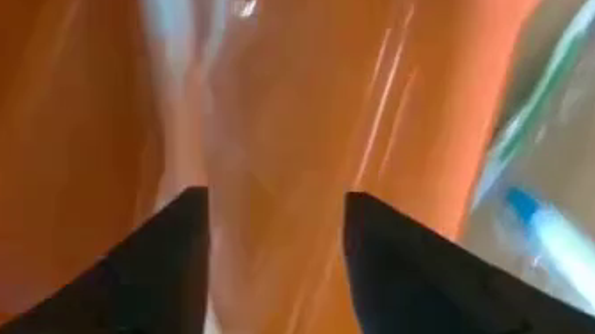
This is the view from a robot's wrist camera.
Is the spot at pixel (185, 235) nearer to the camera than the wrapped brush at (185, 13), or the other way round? The spot at pixel (185, 235)
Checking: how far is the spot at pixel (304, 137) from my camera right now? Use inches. 7.6 inches
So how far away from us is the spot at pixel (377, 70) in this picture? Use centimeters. 20.0 centimeters
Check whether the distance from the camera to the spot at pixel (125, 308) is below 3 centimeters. Nope
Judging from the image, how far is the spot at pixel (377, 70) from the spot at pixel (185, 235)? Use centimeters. 13.2 centimeters
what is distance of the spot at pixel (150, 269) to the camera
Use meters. 0.073 meters
